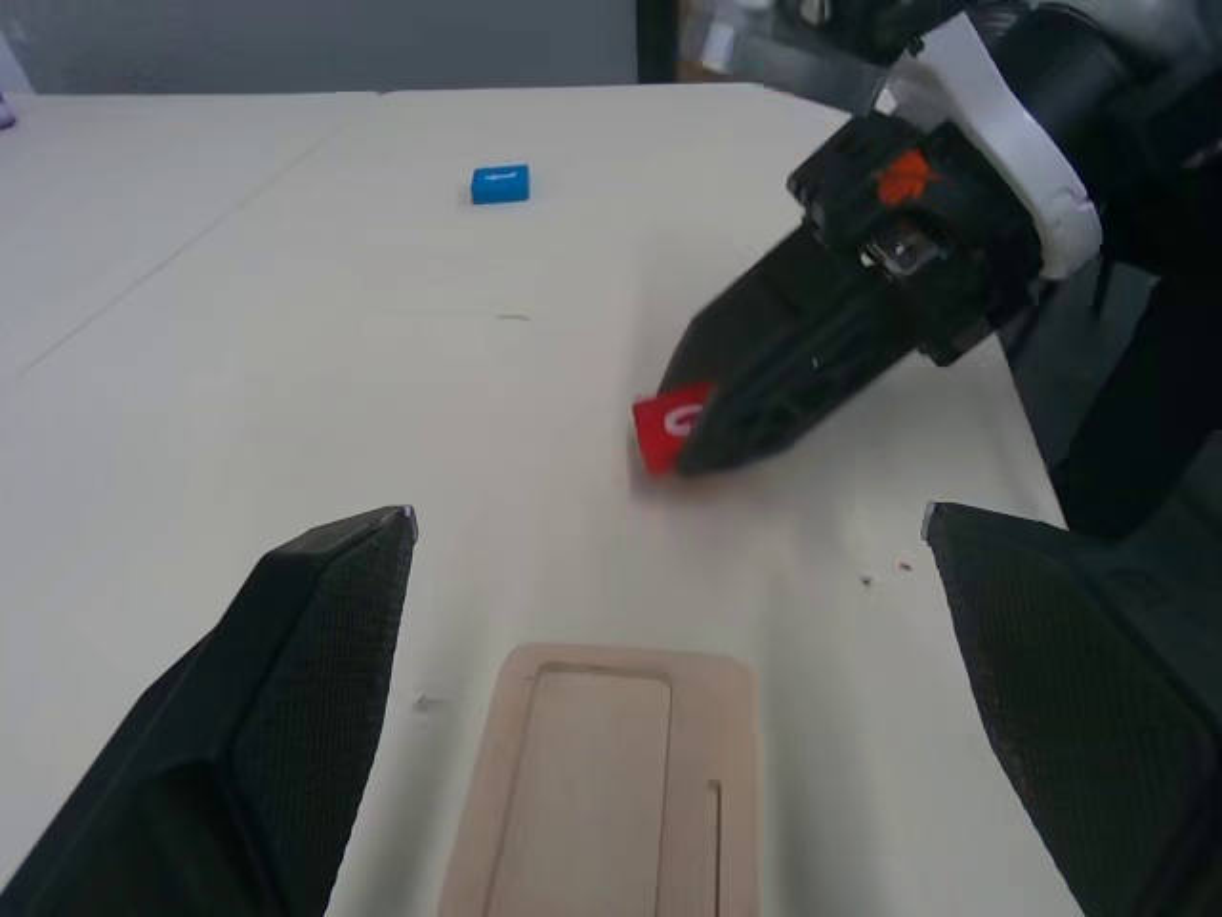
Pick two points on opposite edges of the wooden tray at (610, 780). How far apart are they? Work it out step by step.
Real size ≈ 6.4 cm
Opposite edges: (472, 780), (755, 780)
Apparent size = 755 - 472 = 283 px
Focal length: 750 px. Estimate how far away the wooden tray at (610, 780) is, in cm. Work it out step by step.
Distance = focal length · real size / apparent size = 750 · 6.4 / 283 = 17.0 cm
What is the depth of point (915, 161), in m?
0.17
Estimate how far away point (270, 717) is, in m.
0.06
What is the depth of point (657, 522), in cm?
23.0
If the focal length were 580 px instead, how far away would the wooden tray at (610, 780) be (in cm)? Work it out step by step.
Distance = focal length · real size / apparent size = 580 · 6.4 / 283 = 13.1 cm
